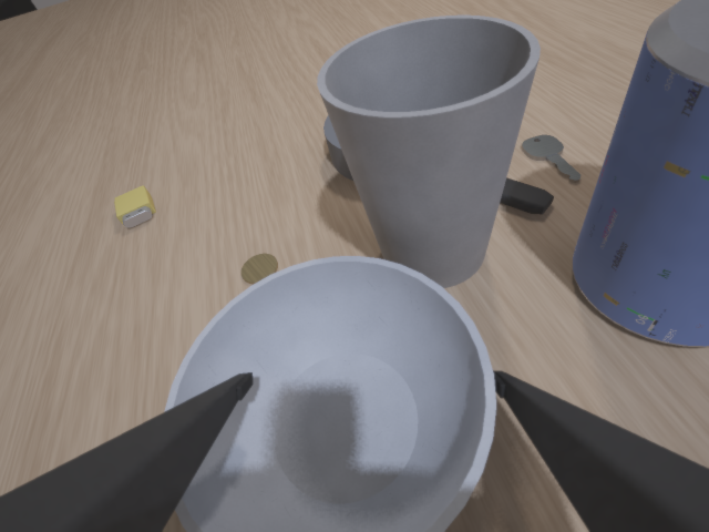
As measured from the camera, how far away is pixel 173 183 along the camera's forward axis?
12.50 inches

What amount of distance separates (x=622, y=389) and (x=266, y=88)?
0.386 metres

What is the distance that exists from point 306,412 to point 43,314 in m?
0.191

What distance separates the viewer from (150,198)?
29.8 centimetres

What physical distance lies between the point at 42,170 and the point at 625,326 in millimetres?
472

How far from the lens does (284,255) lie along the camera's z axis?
241 mm

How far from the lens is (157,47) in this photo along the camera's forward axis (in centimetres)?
55.8

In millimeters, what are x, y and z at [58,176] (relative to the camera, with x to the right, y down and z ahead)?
(-268, -81, 362)

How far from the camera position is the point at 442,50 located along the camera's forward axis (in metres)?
0.174

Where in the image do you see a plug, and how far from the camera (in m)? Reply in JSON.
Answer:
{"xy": [134, 207], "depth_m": 0.286}

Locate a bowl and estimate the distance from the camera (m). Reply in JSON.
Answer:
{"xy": [341, 403], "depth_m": 0.170}

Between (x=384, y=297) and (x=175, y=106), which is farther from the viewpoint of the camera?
(x=175, y=106)

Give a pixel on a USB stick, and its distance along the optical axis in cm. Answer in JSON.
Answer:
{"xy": [525, 197], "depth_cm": 22.4}

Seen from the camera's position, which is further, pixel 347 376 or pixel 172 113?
pixel 172 113

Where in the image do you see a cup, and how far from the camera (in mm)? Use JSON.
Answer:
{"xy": [434, 153], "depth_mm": 132}

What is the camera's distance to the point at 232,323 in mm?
167

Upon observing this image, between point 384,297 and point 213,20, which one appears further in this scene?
point 213,20

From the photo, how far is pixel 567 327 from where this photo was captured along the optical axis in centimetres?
17.7

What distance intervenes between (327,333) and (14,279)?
239mm

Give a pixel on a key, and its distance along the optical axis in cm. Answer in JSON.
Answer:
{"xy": [550, 154], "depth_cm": 25.1}

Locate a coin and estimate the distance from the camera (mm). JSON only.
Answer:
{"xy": [258, 267], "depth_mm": 235}

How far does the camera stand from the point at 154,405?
0.191 metres

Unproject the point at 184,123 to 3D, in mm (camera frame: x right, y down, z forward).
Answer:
(-164, -137, 384)
